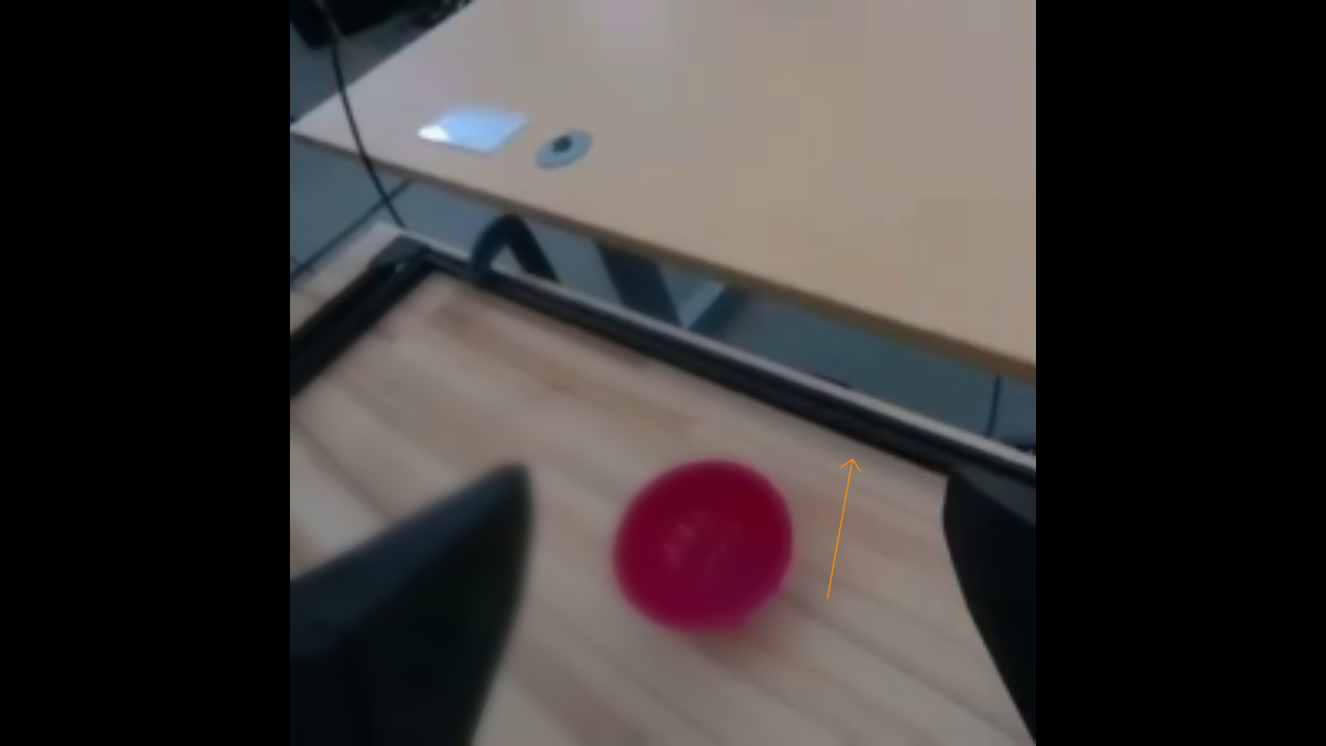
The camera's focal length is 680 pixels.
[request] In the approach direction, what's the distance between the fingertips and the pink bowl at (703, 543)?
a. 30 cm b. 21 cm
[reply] a
